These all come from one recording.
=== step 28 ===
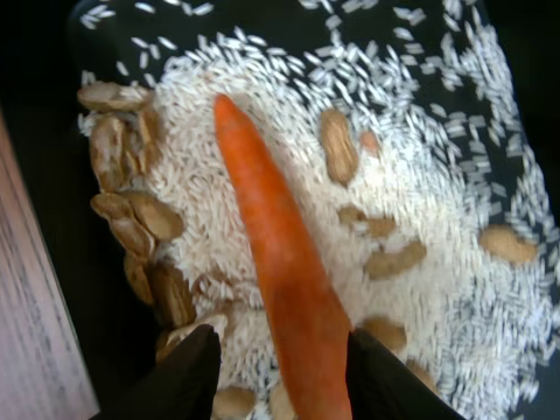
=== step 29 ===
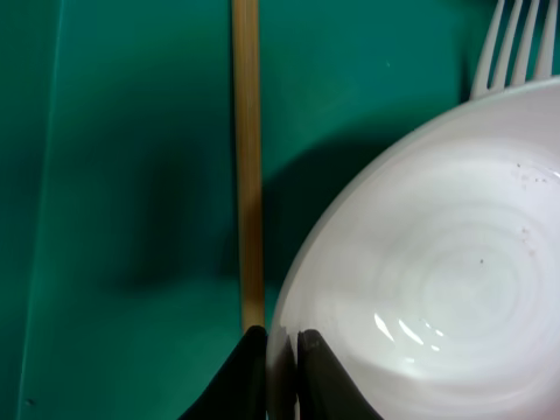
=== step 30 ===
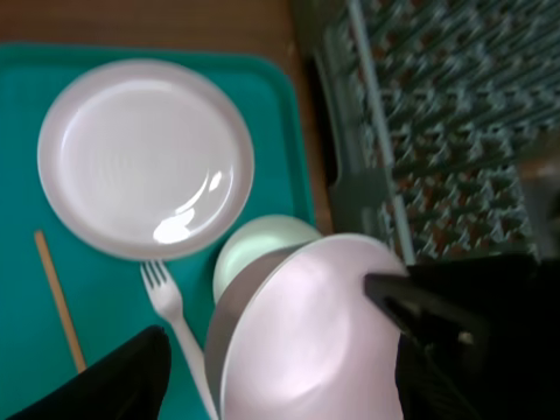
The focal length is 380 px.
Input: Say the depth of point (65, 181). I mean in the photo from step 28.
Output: 128 mm
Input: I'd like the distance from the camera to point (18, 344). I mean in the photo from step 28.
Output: 150 mm
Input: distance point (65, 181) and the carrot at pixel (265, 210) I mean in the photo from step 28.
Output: 68 mm
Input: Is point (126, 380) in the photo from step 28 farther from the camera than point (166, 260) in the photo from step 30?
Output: Nope
